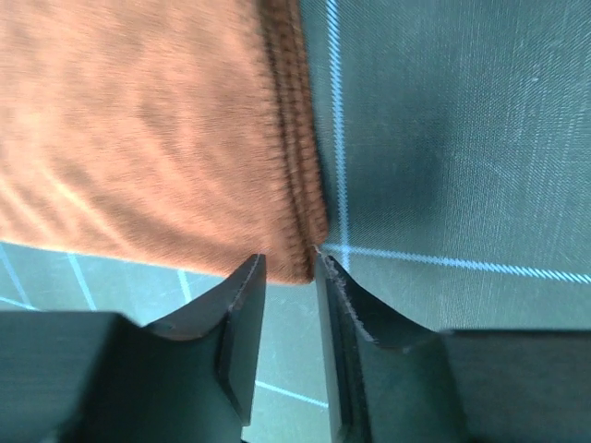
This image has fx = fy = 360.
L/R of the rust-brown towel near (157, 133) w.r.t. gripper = left
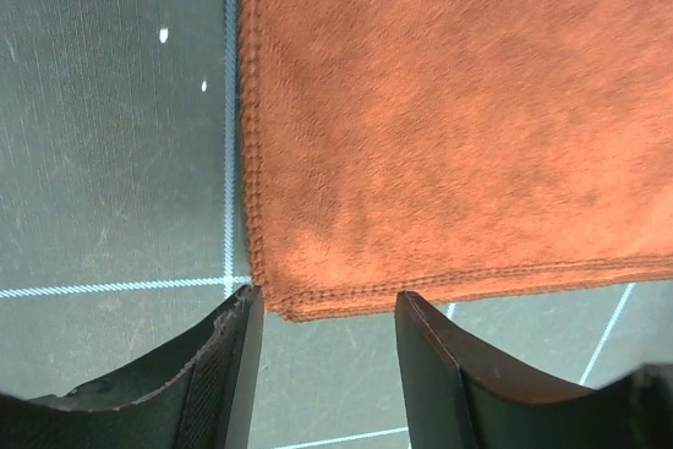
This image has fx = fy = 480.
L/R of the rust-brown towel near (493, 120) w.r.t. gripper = right
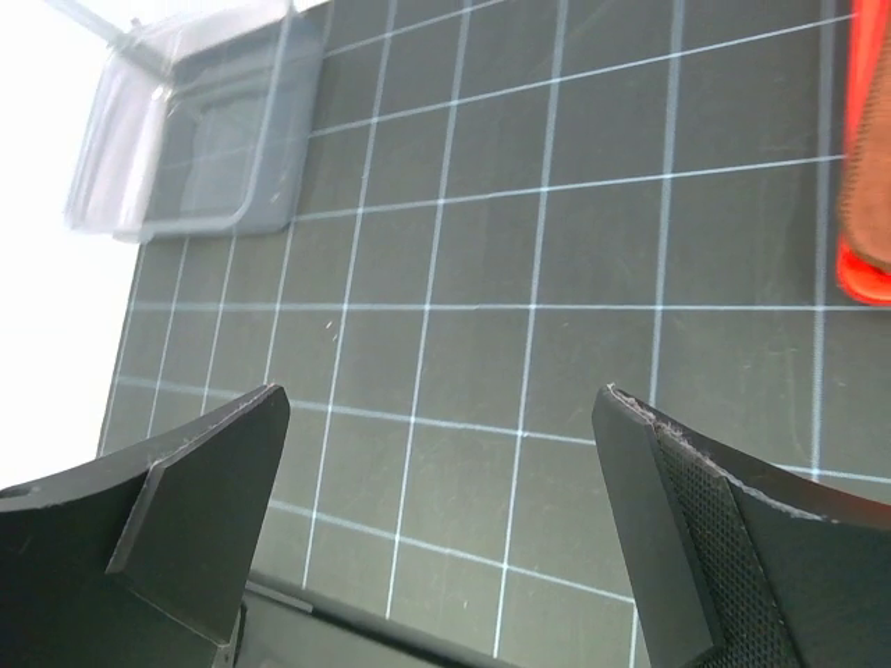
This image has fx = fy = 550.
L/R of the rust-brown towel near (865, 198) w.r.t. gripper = right
